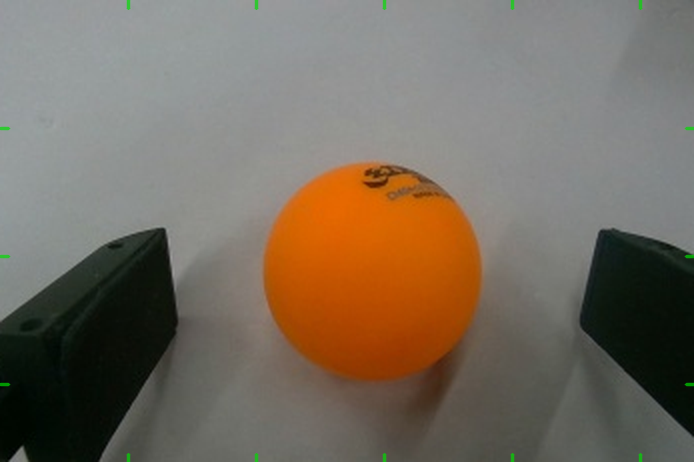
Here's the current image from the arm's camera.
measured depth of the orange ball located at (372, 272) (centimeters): 6.6
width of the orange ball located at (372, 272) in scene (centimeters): 3.7
